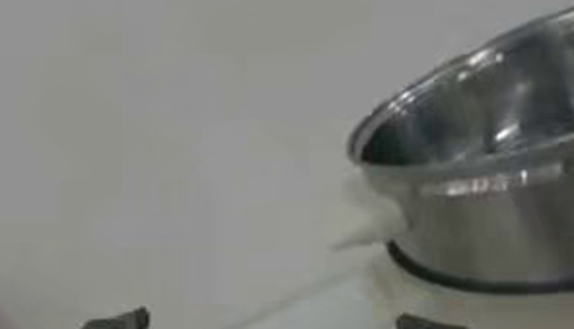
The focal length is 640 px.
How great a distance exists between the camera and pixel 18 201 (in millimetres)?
740

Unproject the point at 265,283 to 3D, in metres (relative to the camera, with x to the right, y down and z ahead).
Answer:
(-0.027, 0.143, 0.773)

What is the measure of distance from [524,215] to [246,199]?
474 mm

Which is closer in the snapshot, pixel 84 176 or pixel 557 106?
pixel 557 106

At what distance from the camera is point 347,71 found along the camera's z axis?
0.732 m

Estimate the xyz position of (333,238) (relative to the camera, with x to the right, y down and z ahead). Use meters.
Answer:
(0.027, 0.044, 0.388)

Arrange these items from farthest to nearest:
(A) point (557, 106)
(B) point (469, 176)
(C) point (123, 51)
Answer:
1. (C) point (123, 51)
2. (A) point (557, 106)
3. (B) point (469, 176)

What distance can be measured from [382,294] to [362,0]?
0.396 m

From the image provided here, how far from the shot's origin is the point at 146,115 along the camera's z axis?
729 mm

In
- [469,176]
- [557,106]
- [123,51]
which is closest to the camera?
[469,176]

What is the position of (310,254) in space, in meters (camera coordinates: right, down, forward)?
(0.027, 0.107, 0.770)

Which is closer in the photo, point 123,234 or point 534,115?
point 534,115

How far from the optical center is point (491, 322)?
0.357 meters

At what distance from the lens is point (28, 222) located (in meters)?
0.745

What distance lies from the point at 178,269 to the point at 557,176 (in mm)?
550

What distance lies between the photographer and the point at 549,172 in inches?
11.51

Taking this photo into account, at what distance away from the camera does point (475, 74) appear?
1.731ft

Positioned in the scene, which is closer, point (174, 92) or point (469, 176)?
point (469, 176)

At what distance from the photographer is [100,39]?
709 mm

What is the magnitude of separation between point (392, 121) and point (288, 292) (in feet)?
1.103

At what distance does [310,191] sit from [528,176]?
467 mm

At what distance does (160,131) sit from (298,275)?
0.778ft

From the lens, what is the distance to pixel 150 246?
75.9 centimetres
